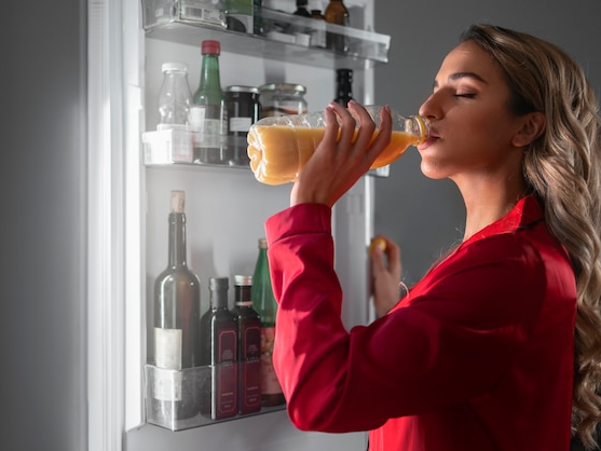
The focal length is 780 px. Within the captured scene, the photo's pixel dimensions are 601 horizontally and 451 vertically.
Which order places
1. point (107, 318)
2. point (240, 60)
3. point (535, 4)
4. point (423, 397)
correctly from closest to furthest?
point (423, 397), point (107, 318), point (240, 60), point (535, 4)

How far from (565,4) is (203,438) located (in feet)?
6.59

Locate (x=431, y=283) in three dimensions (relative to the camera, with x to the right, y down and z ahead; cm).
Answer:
(16, 7, 96)

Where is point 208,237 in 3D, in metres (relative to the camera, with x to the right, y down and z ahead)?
(-0.19, 0.03, 1.64)

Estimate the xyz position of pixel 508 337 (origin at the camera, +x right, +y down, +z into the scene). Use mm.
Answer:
(225, 120, 836)

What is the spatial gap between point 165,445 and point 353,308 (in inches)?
23.2

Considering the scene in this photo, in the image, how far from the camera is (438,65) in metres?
2.56

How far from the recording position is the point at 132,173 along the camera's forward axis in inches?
57.1

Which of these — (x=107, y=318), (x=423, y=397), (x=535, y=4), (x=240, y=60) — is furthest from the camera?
(x=535, y=4)

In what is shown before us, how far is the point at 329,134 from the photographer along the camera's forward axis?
92 centimetres

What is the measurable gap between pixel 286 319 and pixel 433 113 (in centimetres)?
37

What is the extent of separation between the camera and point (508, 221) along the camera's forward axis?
3.22 feet

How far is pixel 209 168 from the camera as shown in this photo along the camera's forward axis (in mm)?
1613

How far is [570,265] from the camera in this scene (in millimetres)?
935

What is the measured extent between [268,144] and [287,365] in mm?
315

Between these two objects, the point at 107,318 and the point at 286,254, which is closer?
the point at 286,254

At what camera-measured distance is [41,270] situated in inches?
57.1

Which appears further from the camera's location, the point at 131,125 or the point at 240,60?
the point at 240,60

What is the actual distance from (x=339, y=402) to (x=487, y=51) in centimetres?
53

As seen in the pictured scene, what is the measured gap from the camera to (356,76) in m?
1.90

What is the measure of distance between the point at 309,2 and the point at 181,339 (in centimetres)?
83

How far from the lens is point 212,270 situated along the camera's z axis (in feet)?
5.41

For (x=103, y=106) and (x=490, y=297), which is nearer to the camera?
(x=490, y=297)
